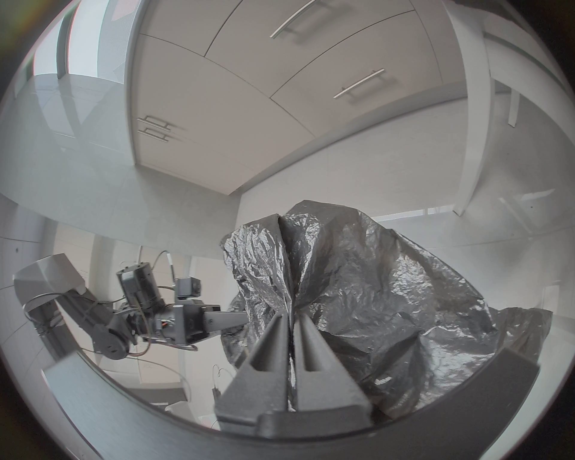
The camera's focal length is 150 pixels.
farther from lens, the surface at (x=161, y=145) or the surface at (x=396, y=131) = surface at (x=161, y=145)
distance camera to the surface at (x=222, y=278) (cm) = 108.7
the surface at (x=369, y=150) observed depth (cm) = 46.9
